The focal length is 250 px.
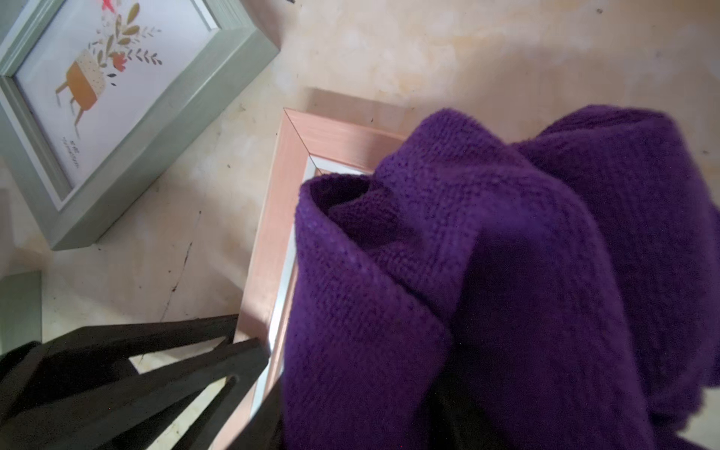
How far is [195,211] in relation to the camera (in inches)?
6.42

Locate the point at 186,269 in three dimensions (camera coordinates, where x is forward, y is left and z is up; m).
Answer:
(0.167, 0.116, -0.029)

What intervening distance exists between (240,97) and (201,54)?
0.03 metres

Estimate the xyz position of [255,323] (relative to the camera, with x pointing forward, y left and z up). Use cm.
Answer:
(13.8, 5.7, -5.2)

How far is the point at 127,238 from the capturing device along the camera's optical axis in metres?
0.18

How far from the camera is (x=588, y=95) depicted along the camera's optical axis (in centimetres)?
11.0

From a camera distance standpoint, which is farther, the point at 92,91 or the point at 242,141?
the point at 92,91

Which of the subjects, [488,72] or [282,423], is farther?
[488,72]

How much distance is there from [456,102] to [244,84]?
119 mm

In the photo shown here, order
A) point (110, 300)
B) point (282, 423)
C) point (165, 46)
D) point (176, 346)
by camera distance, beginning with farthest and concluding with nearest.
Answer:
1. point (110, 300)
2. point (165, 46)
3. point (176, 346)
4. point (282, 423)

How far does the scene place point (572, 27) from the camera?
0.361 ft

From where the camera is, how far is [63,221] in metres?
0.17

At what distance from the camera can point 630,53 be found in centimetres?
10.6

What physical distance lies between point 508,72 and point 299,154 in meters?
0.11

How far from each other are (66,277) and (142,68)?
163 millimetres

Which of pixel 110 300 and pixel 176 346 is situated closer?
pixel 176 346

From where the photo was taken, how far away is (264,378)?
14.4 cm

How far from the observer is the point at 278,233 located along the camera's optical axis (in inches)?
5.22

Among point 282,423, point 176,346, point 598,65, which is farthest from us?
point 176,346

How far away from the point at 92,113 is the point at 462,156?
250 millimetres

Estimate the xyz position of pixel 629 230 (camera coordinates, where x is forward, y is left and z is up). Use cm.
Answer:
(6.4, -6.9, -0.2)

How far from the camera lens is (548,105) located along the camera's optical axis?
114mm

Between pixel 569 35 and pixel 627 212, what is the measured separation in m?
0.09
